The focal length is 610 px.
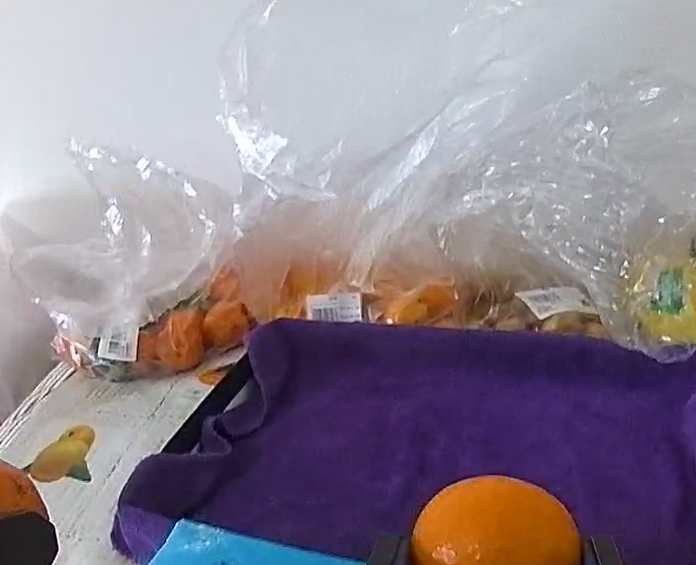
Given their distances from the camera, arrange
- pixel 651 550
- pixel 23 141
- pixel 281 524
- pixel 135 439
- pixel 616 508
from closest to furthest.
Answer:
pixel 651 550 → pixel 616 508 → pixel 281 524 → pixel 135 439 → pixel 23 141

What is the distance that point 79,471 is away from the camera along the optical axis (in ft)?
1.353

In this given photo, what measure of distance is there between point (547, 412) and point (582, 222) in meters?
0.129

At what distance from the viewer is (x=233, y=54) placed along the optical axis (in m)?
0.338

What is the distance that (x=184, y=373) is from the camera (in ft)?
1.655

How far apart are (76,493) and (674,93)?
448 millimetres

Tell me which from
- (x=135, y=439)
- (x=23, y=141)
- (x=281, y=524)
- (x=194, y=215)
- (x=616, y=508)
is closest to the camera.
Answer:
(x=616, y=508)

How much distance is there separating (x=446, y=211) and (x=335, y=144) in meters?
0.134

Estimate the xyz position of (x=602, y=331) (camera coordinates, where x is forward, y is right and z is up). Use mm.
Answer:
(392, 174, -31)

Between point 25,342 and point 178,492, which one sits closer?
point 178,492

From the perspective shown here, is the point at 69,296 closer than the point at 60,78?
Yes

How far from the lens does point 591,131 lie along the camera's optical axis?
10.11 inches

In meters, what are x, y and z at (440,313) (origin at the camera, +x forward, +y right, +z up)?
(0.439, 0.067, -0.022)

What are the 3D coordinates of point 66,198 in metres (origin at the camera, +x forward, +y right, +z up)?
(0.655, -0.331, 0.109)

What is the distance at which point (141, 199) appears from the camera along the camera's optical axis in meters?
0.408

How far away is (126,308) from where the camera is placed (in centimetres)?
47.4

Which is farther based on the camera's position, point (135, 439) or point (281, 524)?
point (135, 439)

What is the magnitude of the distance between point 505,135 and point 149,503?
29.1 centimetres

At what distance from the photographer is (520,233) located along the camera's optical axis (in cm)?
37.0

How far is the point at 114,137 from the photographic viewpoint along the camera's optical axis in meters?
0.598

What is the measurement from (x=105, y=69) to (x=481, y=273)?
0.434 metres

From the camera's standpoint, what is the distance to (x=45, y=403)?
51.1cm

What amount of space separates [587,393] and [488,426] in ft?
0.234
